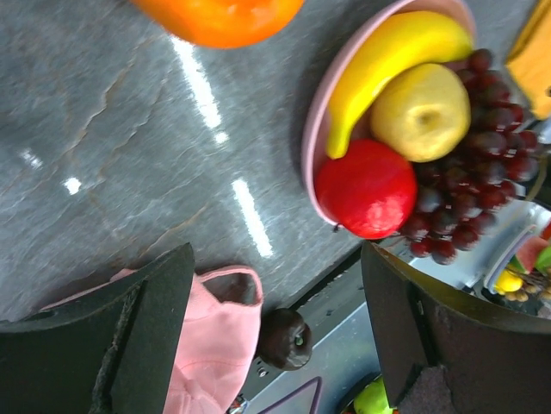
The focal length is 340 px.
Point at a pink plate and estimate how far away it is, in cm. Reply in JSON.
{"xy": [316, 128], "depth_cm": 22.5}
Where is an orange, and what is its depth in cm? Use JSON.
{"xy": [211, 23], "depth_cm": 12.8}
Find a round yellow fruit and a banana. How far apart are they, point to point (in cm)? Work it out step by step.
Round yellow fruit: pixel (422, 111), depth ≈ 23.3 cm
Banana: pixel (410, 39), depth ≈ 21.8 cm
Gap in the image plane ≈ 4.5 cm
Depth gap = 23.3 - 21.8 = 1.5 cm
Straight-line distance = √(gap in the image plane² + depth gap²) = √(4.5² + 1.5²) = 4.7 cm
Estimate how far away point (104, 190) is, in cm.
19.2
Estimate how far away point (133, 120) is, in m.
0.181
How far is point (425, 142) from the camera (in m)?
0.241
